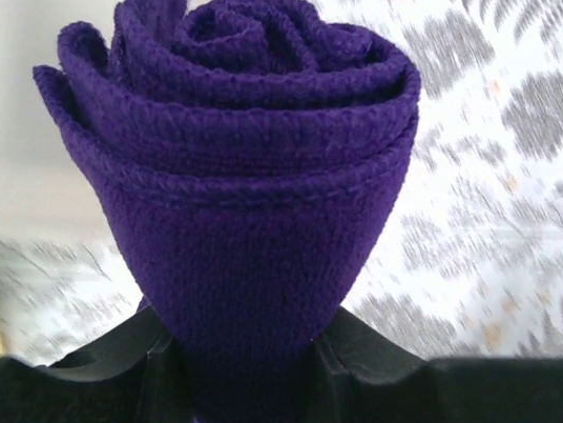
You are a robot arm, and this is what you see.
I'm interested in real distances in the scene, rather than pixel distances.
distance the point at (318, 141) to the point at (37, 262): 28.1 centimeters
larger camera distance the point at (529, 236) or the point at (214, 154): the point at (529, 236)
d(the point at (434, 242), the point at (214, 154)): 31.1 centimeters
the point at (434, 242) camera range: 34.5 centimeters
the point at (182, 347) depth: 8.7 centimeters
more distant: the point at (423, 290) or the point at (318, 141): the point at (423, 290)
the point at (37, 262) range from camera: 28.5 centimeters
